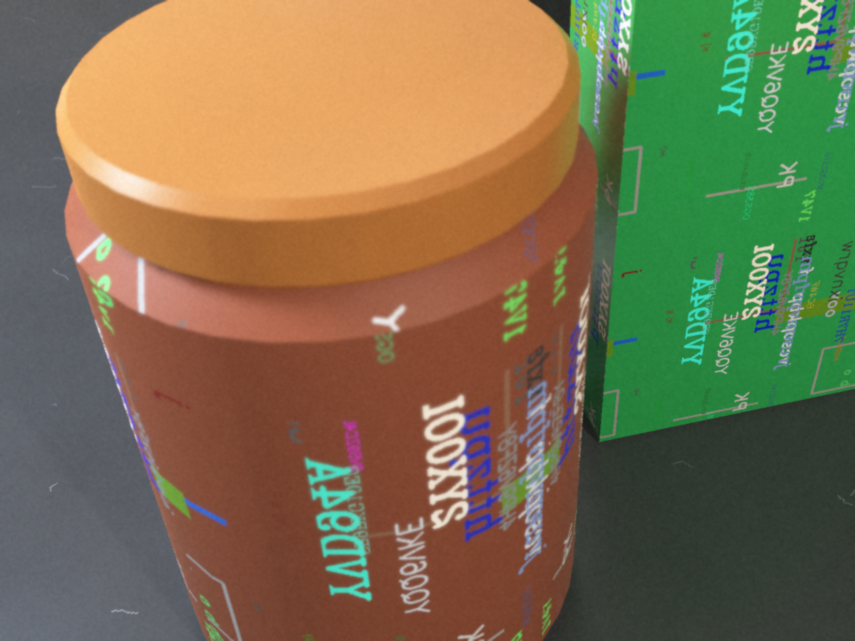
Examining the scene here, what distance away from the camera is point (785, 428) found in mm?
272

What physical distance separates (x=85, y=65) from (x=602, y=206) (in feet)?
0.382

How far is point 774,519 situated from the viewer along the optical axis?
250mm

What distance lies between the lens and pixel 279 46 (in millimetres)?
168

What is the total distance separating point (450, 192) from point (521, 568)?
88mm

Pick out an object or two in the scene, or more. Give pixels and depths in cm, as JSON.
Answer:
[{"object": "jar", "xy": [345, 304], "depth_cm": 14.4}]

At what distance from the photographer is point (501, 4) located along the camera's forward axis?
177 millimetres

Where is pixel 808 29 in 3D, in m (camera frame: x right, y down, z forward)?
(0.075, -0.058, 0.206)

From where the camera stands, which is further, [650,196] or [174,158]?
[650,196]

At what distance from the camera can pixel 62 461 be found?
277 mm

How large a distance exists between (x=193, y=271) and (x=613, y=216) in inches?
4.43

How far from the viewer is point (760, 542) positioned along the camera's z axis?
0.245 meters

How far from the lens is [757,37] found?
0.204 metres

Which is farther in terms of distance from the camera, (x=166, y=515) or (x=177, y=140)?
(x=166, y=515)

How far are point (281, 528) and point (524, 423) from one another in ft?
0.143

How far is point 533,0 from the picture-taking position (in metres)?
0.339

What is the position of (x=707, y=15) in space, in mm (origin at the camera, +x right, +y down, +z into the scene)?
(54, -58, 199)

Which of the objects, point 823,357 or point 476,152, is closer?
point 476,152
